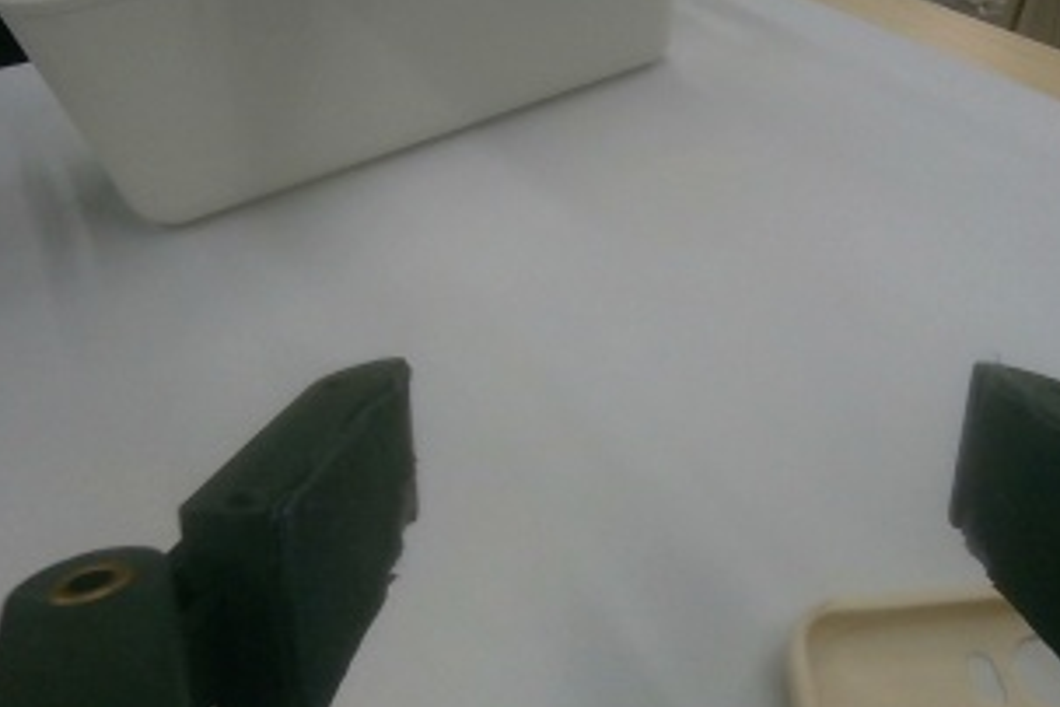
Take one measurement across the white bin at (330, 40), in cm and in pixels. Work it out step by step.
True size ≈ 22.9 cm
Edge pixels: (43, 78), (610, 78)
Size in pixels = 610 - 43 = 567 px
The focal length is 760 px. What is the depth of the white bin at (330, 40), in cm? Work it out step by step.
Depth = focal length * true size / size in pixels = 760 * 22.9 / 567 = 30.7 cm
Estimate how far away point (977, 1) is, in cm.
208.1
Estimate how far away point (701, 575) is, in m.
0.20
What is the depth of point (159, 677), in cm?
5.1
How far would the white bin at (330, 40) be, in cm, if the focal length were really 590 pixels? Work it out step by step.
Depth = focal length * true size / size in pixels = 590 * 22.9 / 567 = 23.8 cm
